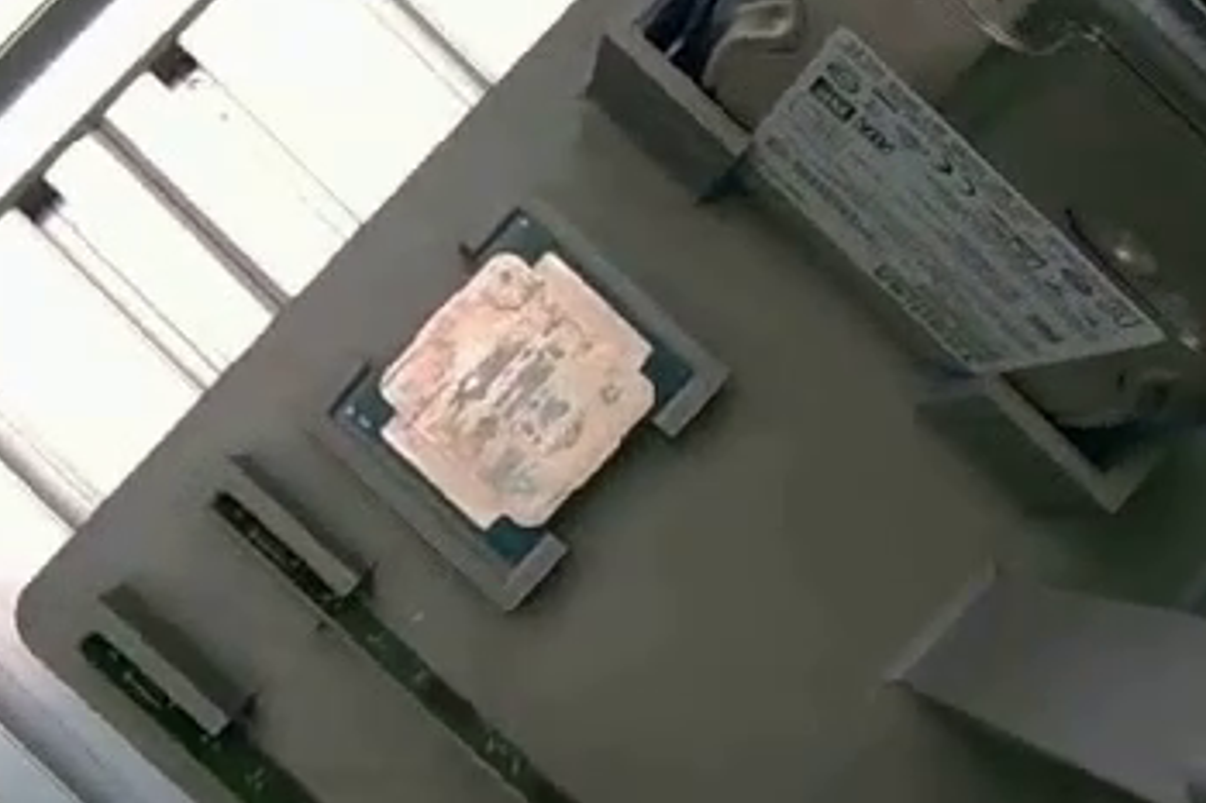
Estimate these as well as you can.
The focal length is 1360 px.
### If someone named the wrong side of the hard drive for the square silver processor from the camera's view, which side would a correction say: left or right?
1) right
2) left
2) left

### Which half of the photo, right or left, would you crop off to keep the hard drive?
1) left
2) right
1) left

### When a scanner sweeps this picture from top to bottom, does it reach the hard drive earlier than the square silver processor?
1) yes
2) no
1) yes

